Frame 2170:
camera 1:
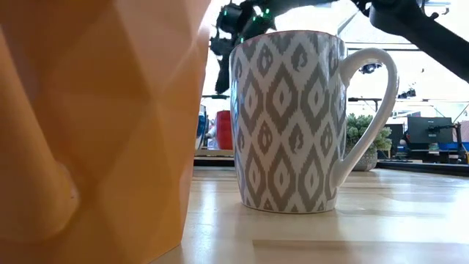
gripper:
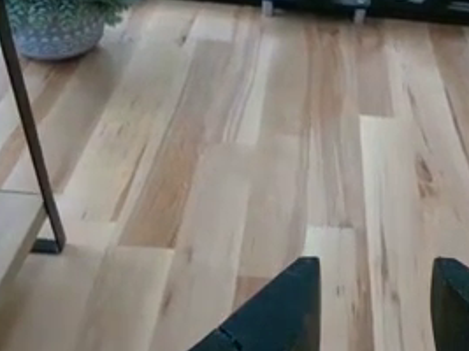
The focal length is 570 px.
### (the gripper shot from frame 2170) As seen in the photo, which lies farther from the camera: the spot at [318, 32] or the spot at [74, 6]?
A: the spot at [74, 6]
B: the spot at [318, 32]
B: the spot at [318, 32]

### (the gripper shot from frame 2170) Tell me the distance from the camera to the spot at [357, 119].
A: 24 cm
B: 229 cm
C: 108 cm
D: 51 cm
D: 51 cm

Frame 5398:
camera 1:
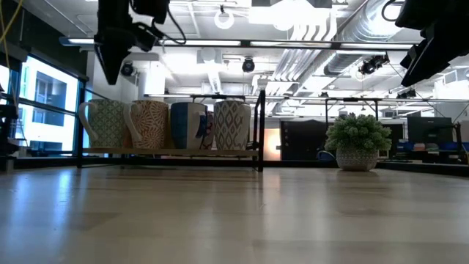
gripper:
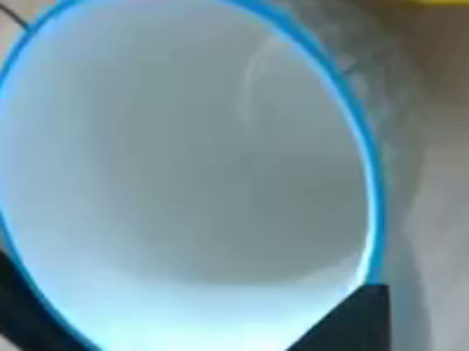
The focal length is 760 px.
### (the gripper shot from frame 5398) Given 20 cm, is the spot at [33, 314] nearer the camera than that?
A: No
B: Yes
A: No

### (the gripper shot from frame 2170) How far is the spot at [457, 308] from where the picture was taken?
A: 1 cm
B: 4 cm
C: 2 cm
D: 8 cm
D: 8 cm

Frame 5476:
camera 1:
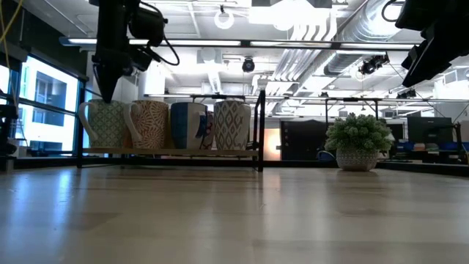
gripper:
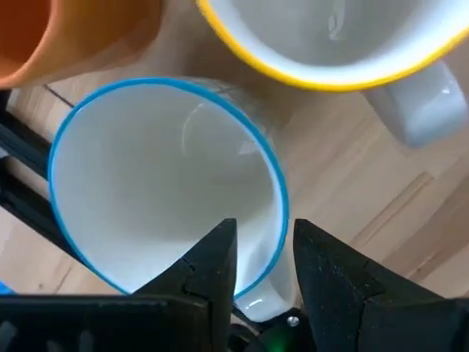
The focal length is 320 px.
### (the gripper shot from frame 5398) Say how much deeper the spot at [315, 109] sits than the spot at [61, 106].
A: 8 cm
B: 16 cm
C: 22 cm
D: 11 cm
A: 8 cm

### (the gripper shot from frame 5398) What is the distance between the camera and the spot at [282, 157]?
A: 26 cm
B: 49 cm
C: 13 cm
A: 26 cm

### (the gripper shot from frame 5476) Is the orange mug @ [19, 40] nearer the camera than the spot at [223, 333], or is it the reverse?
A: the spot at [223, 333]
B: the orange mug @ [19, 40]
A: the spot at [223, 333]

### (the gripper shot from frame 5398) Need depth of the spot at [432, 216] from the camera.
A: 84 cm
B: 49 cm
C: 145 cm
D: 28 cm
D: 28 cm

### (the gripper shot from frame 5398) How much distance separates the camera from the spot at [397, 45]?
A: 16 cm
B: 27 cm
B: 27 cm

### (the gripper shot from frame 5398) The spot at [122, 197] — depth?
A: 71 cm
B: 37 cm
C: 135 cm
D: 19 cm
D: 19 cm

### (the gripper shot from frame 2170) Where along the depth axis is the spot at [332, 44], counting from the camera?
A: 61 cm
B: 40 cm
A: 61 cm

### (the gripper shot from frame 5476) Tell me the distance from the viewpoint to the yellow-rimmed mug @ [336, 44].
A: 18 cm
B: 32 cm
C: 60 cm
A: 18 cm

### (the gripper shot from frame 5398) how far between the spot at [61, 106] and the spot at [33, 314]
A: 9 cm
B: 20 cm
B: 20 cm

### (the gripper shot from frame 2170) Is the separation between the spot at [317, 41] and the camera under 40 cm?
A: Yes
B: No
B: No

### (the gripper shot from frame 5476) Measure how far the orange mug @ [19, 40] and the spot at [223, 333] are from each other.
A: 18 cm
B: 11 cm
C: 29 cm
A: 18 cm

